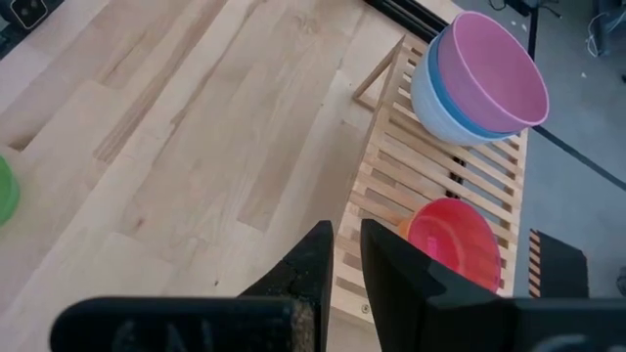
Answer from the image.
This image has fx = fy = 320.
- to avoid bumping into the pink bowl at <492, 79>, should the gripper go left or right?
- Left
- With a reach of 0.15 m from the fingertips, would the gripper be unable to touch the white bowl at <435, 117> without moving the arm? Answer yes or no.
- Yes
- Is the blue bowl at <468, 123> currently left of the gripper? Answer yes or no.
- No
